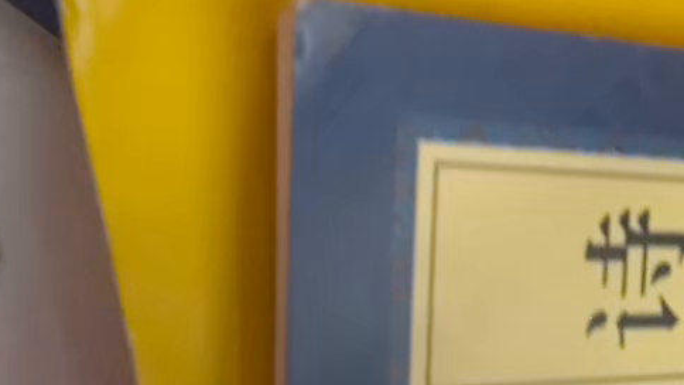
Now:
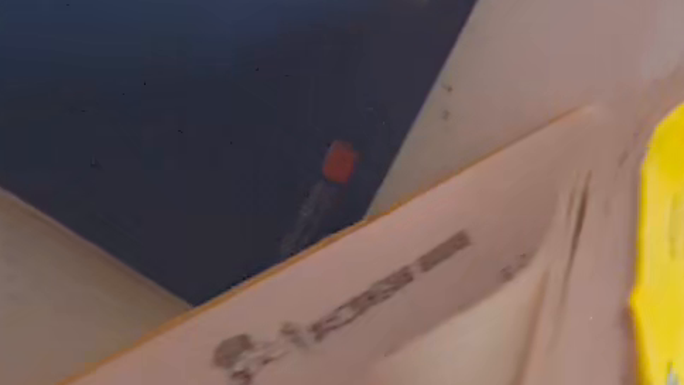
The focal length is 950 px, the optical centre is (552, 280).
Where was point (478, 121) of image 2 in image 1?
out of view
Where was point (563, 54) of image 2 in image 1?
out of view
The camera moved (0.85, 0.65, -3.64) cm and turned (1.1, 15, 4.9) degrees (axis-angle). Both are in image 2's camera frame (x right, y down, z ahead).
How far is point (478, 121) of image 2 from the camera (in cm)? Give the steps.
Same point in image 1: out of view, so can't triangulate
Depth by eye: about 22.3 cm
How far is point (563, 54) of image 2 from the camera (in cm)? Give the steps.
Same point in image 1: out of view, so can't triangulate
Depth by eye: about 24.2 cm
